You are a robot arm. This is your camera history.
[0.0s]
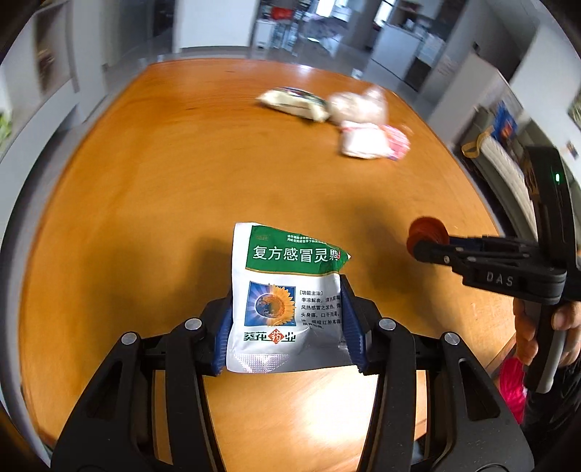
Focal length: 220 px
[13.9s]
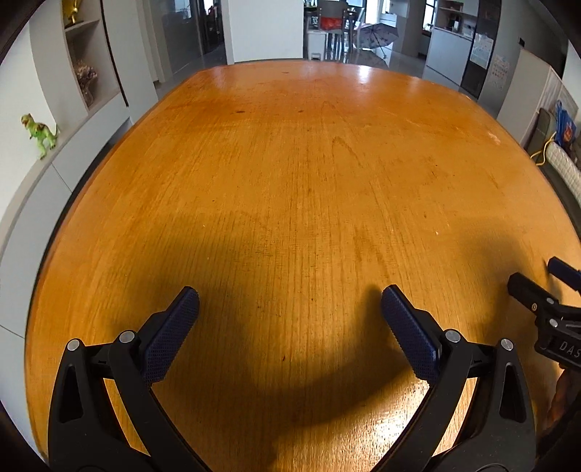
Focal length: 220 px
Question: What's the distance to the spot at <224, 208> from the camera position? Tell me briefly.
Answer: 134 millimeters or so.

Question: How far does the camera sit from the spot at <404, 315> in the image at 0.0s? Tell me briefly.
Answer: Around 170 millimeters.

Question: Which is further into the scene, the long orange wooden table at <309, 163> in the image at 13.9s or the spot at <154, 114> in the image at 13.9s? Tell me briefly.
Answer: The spot at <154, 114> in the image at 13.9s, I'd say.

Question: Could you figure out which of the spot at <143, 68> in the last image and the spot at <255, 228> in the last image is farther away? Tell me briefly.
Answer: The spot at <143, 68> in the last image is further away.

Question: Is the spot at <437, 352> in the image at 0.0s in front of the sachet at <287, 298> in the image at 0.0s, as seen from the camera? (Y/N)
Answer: Y

